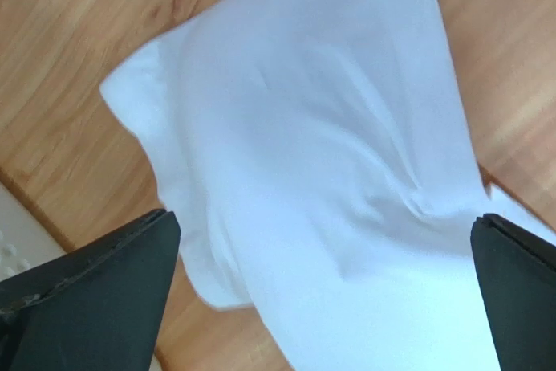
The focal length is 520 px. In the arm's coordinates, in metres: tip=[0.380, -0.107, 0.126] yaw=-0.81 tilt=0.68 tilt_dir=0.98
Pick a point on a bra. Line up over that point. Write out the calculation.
Bra: pixel (324, 177)
Where the gripper would land: (361, 154)
Offset right in the image ≈ -0.017 m
Offset up in the image ≈ -0.011 m
Image right, in the arm's axes = (cos(yaw), sin(yaw)) = (cos(-0.81), sin(-0.81)) = (0.689, -0.724)
Image up, in the arm's axes = (-sin(yaw), cos(yaw)) = (0.724, 0.689)
Move = offset right · image right + offset up · image up = -0.017 · (0.689, -0.724) + (-0.011) · (0.724, 0.689) = (-0.020, 0.005) m
Goal = tip + move = (0.380, -0.107) + (-0.020, 0.005) = (0.360, -0.102) m
Distance to move = √((-0.020)² + 0.005²) = 0.021 m
Lined up already (within 0.02 m)? 0.021 ≥ 0.02, so no
